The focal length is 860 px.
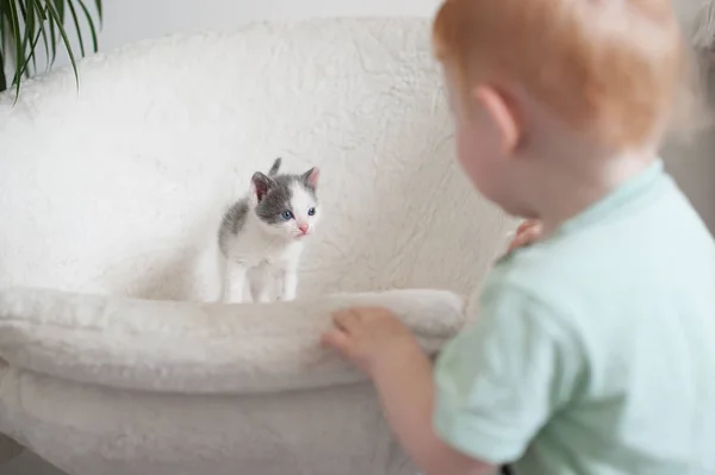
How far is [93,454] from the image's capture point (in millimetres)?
662

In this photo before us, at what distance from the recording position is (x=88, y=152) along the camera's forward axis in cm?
98

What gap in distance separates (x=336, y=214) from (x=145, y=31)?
0.44m

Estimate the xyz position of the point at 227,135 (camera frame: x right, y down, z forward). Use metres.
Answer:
(-0.17, -0.13, 1.11)

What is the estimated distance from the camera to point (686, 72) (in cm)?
59

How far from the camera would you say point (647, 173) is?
21.8 inches

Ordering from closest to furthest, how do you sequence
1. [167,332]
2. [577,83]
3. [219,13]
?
[577,83] < [167,332] < [219,13]

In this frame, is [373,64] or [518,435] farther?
[373,64]

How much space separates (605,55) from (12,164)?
65 cm

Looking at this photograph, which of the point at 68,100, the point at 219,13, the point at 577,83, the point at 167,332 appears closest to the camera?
the point at 577,83

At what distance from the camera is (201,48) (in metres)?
1.10

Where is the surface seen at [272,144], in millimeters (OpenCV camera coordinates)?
(-112, -122, 1130)

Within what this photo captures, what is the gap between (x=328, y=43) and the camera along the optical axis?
1128mm

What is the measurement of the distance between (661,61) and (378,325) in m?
0.25

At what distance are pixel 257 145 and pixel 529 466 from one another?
645 millimetres

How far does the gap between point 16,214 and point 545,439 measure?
578 millimetres

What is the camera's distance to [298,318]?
2.00 ft

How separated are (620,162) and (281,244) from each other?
1.77 ft

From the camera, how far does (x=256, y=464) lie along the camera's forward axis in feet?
2.15

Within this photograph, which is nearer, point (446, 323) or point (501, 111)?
point (501, 111)

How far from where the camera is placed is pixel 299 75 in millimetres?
1125

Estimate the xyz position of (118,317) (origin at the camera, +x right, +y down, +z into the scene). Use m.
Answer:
(-0.17, 0.06, 0.61)

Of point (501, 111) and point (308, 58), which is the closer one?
point (501, 111)
